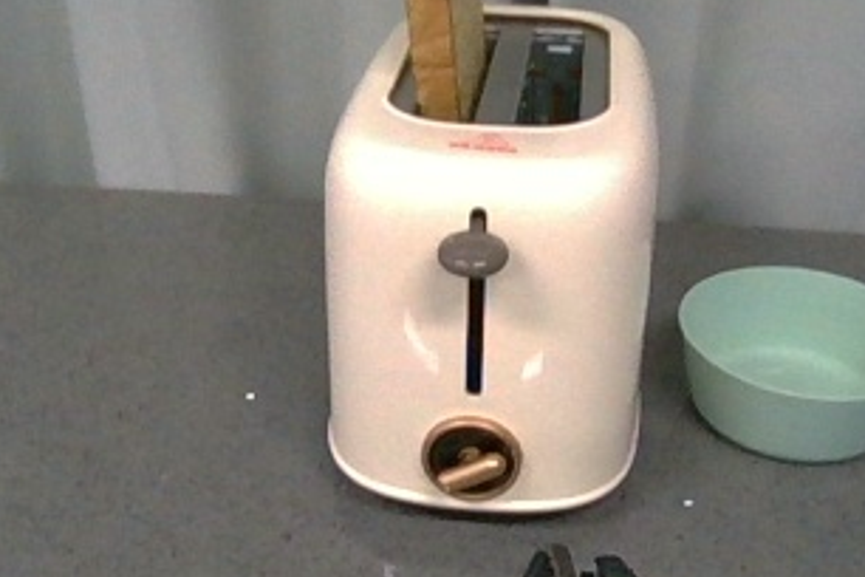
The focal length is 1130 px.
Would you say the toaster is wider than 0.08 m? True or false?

True

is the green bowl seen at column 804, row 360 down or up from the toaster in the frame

down

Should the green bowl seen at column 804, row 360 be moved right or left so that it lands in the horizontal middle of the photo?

left

